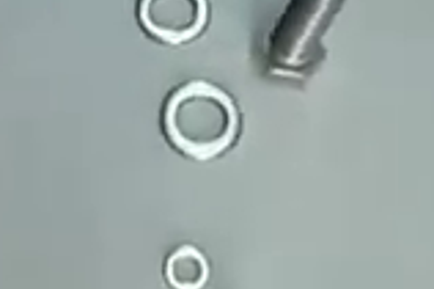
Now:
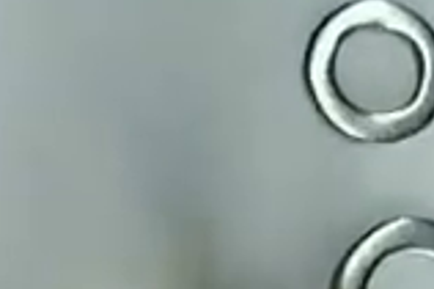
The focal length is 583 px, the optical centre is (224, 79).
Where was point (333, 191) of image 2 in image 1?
[159, 69]
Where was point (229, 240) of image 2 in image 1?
[108, 99]
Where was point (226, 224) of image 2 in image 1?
[106, 91]
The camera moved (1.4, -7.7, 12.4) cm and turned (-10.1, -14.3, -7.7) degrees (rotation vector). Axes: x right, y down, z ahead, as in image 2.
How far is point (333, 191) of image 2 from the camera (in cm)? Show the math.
In image 1: (159, 69)
Lens distortion: small
Corrected for the turn = (159, 69) rotated by (10.1, 14.3, 7.7) degrees = (314, -35)
Parallax in y = -35 - 191 = -226 px
Pixels from centre = -35 - 79 = -114 px
Depth = (focal length * move down - pixels from centre * move ahead) / parallax = (583 * (-7.7) - (-114) * 12.4) / (-226) = (-4489.1 - (-1413.6)) / (-226) = -3075.5 / (-226) = 13.6 cm
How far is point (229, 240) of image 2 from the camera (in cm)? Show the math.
In image 1: (108, 99)
Lens distortion: too large to triangulate
Depth by eye: about 13.2 cm
